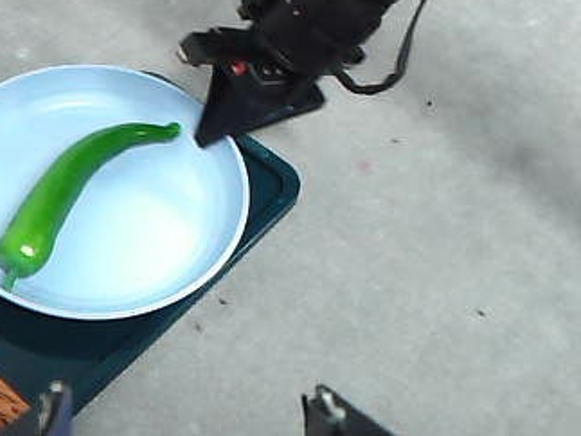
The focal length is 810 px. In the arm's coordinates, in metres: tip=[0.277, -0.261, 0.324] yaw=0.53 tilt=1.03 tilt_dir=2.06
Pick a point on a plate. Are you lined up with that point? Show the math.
Plate: pixel (143, 238)
Going straight down, the gripper lands: below the image
Error right in the image ~ -0.012 m
Error up in the image ~ 0.272 m
Image right, in the arm's axes = (cos(yaw), sin(yaw)) = (cos(0.53), sin(0.53)) = (0.863, 0.506)
Image up, in the arm's axes = (-sin(yaw), cos(yaw)) = (-0.506, 0.863)
Move = error right * image right + error up * image up = -0.012 * (0.863, 0.506) + 0.272 * (-0.506, 0.863) = (-0.148, 0.229) m
New position = tip + move = (0.277, -0.261) + (-0.148, 0.229) = (0.129, -0.032) m
Distance to move = sqrt((-0.148)**2 + 0.229**2) = 0.273 m
Lined up (within 0.02 m)? 0.273 >= 0.02, so no
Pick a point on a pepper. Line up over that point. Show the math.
Pepper: pixel (72, 188)
Going straight down, the gripper lands: below the image
Error right in the image ~ -0.059 m
Error up in the image ~ 0.295 m
Image right, in the arm's axes = (cos(yaw), sin(yaw)) = (cos(0.53), sin(0.53)) = (0.863, 0.506)
Image up, in the arm's axes = (-sin(yaw), cos(yaw)) = (-0.506, 0.863)
Move = error right * image right + error up * image up = -0.059 * (0.863, 0.506) + 0.295 * (-0.506, 0.863) = (-0.200, 0.225) m
New position = tip + move = (0.277, -0.261) + (-0.200, 0.225) = (0.077, -0.036) m
Distance to move = sqrt((-0.200)**2 + 0.225**2) = 0.301 m
Lined up before moving (within 0.02 m)? 0.301 >= 0.02, so no
